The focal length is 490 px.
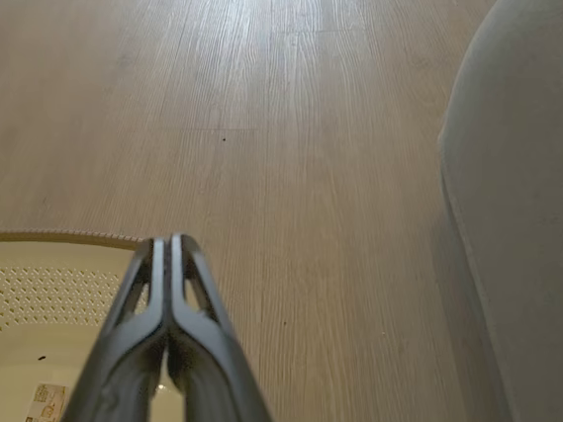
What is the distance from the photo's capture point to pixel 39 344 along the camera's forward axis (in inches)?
19.73

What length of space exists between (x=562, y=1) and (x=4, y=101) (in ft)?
2.802

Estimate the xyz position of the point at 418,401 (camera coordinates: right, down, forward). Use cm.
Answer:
(12.7, 18.4, 53.1)

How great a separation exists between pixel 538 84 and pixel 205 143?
18.93 inches

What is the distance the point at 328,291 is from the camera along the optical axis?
0.606m

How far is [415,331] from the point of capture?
579 mm

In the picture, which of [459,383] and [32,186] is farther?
[32,186]

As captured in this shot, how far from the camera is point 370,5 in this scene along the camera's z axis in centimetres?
104.8

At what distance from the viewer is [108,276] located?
17.04 inches

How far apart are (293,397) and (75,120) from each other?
57.9cm

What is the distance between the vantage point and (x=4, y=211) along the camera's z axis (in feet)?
2.182

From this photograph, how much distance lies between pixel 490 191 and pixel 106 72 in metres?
0.722

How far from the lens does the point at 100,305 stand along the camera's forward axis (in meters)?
0.462

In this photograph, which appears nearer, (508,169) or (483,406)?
(508,169)

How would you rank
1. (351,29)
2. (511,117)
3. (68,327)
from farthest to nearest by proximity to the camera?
(351,29) → (68,327) → (511,117)

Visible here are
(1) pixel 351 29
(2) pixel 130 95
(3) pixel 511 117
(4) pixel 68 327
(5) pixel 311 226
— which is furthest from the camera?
(1) pixel 351 29

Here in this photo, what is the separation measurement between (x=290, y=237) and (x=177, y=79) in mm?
412

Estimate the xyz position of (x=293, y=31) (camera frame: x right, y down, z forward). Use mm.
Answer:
(25, -363, 994)

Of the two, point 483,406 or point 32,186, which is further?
point 32,186

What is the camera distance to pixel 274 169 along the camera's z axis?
734mm

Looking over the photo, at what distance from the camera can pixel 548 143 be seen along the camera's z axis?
0.375 m

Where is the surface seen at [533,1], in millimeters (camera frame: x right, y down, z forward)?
(192, -164, 417)

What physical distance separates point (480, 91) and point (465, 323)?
0.822 feet
